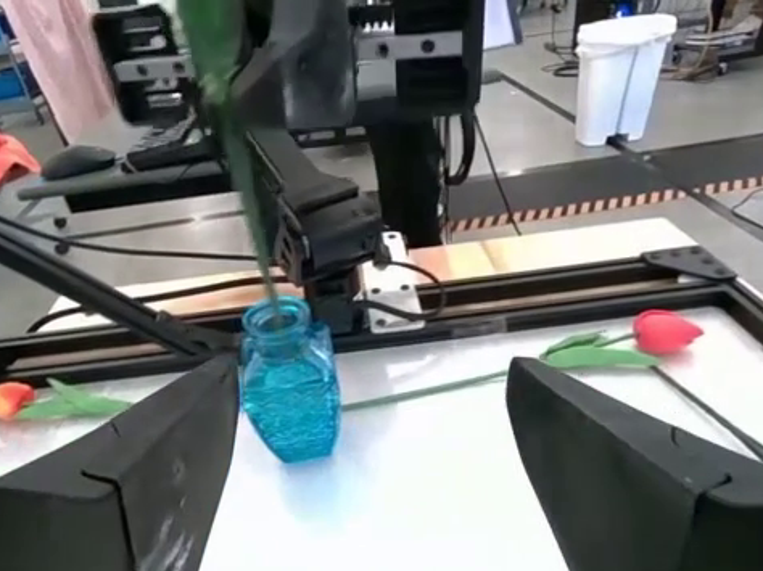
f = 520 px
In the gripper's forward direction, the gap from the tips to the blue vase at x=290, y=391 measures 214 mm.
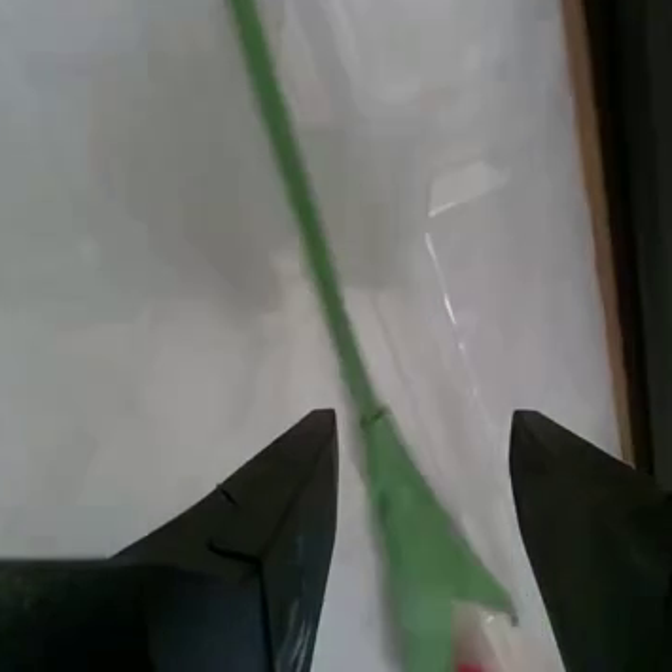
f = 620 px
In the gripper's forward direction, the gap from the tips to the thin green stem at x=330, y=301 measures 35 mm.
